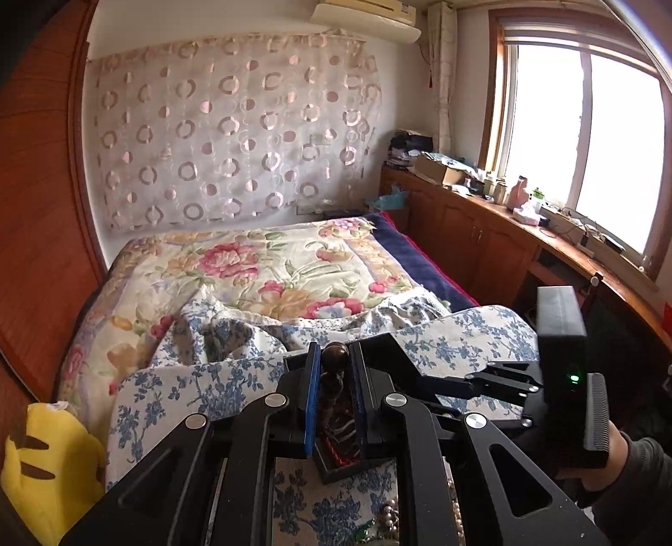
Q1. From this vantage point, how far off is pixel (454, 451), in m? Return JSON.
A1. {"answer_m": 0.06}

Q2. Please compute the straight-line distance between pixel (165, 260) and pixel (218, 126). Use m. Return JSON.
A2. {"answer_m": 1.12}

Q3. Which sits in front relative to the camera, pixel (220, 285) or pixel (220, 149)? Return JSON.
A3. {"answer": "pixel (220, 285)"}

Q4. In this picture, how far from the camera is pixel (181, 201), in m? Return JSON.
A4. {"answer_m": 1.66}

